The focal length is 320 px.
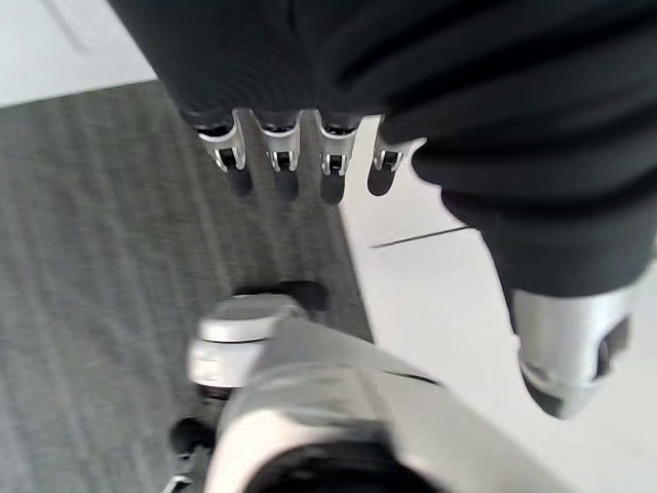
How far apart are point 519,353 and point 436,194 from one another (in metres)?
0.268

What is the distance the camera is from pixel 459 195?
6.6 cm

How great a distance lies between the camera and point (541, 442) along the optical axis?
0.294 metres

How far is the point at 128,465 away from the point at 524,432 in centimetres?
66.2

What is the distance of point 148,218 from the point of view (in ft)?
2.011

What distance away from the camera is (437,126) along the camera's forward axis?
0.055 m

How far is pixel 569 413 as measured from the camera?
11.1cm

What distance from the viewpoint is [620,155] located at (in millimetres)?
41

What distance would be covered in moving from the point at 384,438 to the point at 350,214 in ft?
1.907

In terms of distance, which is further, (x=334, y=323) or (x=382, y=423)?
(x=334, y=323)

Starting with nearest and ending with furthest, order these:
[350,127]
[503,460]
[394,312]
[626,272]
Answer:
[626,272] → [503,460] → [350,127] → [394,312]

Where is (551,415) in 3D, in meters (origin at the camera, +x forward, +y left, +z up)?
(0.113, -0.076, -0.053)

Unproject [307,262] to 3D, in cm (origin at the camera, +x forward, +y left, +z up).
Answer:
(67.1, 6.1, 0.5)

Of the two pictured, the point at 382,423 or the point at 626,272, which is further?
the point at 382,423

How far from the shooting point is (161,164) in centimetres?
62.2

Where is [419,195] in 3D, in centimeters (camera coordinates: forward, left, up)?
(38.1, -9.8, 8.2)

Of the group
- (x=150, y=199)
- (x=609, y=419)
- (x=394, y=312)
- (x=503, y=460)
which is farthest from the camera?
(x=150, y=199)

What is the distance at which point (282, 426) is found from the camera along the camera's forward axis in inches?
3.53

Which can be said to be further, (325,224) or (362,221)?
(325,224)

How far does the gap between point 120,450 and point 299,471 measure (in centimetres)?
69.7

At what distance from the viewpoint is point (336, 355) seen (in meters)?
0.135

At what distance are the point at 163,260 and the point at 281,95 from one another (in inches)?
24.96
